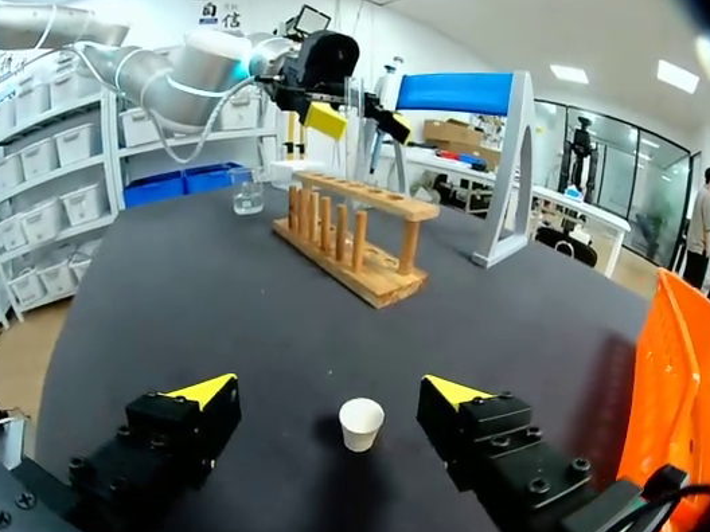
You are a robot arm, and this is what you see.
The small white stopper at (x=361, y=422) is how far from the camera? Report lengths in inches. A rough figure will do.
5 inches
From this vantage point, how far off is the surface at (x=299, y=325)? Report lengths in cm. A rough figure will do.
22 centimetres
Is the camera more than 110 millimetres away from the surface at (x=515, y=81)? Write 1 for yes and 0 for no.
1
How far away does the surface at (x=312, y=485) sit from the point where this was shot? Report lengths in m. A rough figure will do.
0.10 metres
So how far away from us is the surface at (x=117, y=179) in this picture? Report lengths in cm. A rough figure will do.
125 centimetres
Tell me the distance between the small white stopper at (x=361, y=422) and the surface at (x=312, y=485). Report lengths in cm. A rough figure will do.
4 centimetres
